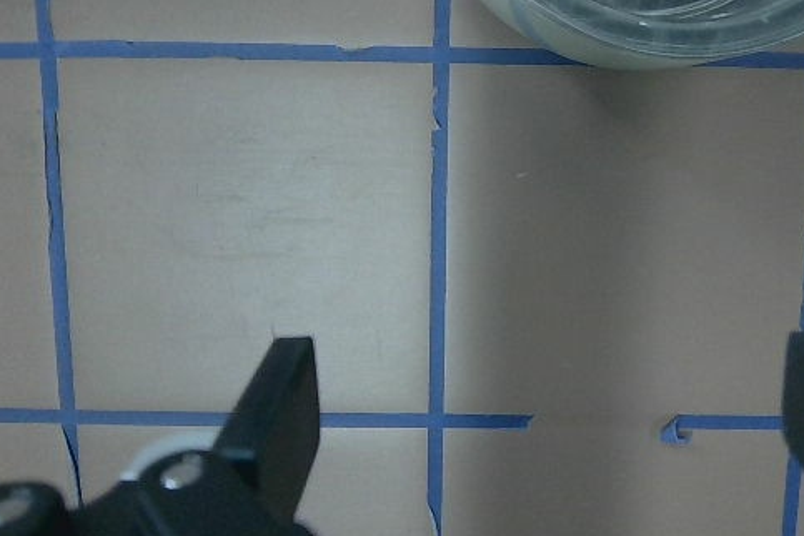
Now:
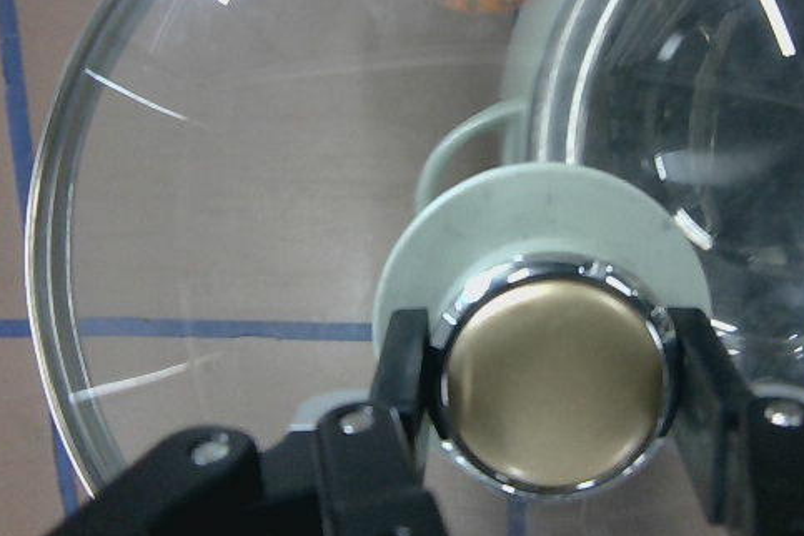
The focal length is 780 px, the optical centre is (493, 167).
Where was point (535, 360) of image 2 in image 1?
out of view
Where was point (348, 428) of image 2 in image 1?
on the gripper
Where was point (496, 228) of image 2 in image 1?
out of view
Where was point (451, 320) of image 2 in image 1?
out of view
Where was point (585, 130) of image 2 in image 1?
out of view
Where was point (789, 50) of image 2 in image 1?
out of view
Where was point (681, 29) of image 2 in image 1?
out of view
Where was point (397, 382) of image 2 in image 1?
on the gripper
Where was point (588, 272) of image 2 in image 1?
out of view
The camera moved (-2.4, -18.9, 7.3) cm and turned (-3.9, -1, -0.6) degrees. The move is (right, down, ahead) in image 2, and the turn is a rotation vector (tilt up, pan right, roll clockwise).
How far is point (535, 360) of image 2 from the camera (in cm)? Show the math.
Same point in image 1: out of view, so can't triangulate
Estimated depth ~ 13.2 cm
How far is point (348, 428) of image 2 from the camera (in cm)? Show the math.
Same point in image 1: it moves with the camera, so can't triangulate
Estimated depth ~ 10.8 cm
